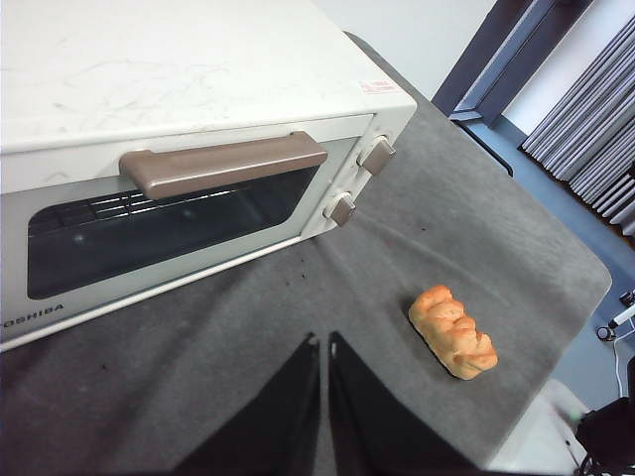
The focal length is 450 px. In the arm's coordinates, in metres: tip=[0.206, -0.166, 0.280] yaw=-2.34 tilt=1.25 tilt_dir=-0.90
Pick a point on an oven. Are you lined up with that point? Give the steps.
Oven: at (150, 149)
Going straight down, the gripper lands: below the picture
Gap right in the picture ~ -0.081 m
Gap up in the picture ~ 0.139 m
Picture right, in the arm's axes = (cos(yaw), sin(yaw)) = (cos(-2.34), sin(-2.34)) = (-0.696, -0.718)
Picture up, in the arm's axes = (-sin(yaw), cos(yaw)) = (0.718, -0.696)
Move = gap right * picture right + gap up * picture up = -0.081 * (-0.696, -0.718) + 0.139 * (0.718, -0.696) = (0.156, -0.039) m
Target = tip + move = (0.206, -0.166) + (0.156, -0.039) = (0.362, -0.205) m
Distance to move = sqrt(0.156**2 + (-0.039)**2) = 0.161 m
Lined up (within 0.02 m)? 0.161 >= 0.02, so no
